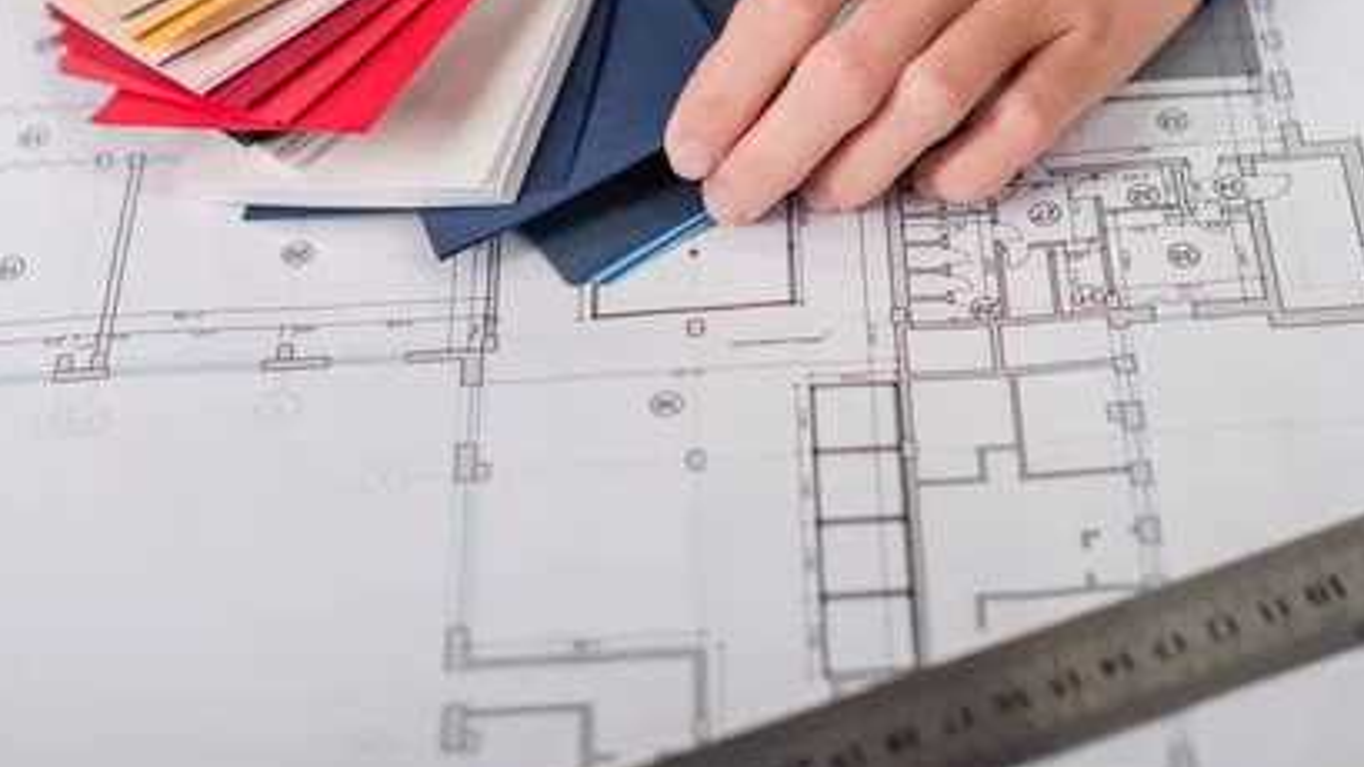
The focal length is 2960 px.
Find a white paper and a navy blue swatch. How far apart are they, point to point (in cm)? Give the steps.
White paper: at (441, 101), depth ≈ 63.3 cm
Navy blue swatch: at (615, 101), depth ≈ 64.0 cm
Difference in the image plane ≈ 3.7 cm
Depth difference = 64.0 − 63.3 = 0.7 cm
Straight-line distance = √(difference in the image plane² + depth difference²) = √(3.7² + 0.7²) = 3.8 cm
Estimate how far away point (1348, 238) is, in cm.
62.3
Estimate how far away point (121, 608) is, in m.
0.581
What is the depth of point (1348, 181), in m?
0.632
